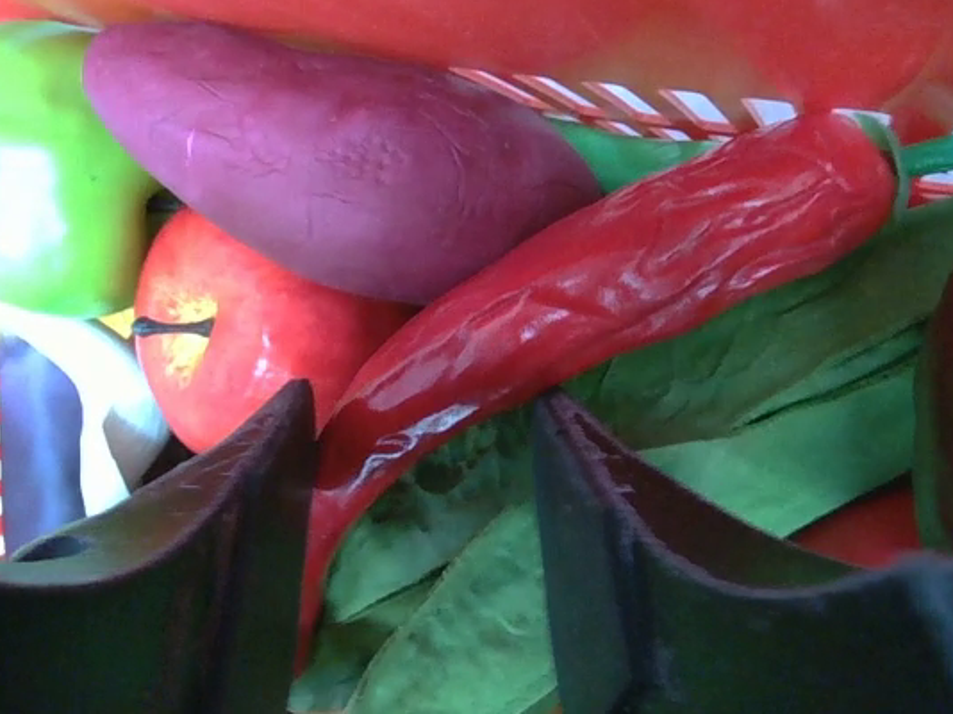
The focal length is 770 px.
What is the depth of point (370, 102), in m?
0.140
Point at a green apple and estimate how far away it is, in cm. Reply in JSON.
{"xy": [20, 191], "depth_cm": 17.7}
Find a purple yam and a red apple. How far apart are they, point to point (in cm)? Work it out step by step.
Purple yam: pixel (377, 170), depth ≈ 13.8 cm
Red apple: pixel (240, 329), depth ≈ 17.1 cm
Gap across the image ≈ 4.5 cm
Depth gap = 17.1 − 13.8 = 3.3 cm
Total distance = √(gap across the image² + depth gap²) = √(4.5² + 3.3²) = 5.6 cm
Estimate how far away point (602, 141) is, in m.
0.160
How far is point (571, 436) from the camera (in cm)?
11.3
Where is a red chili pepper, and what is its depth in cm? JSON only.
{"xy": [734, 224], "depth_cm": 10.9}
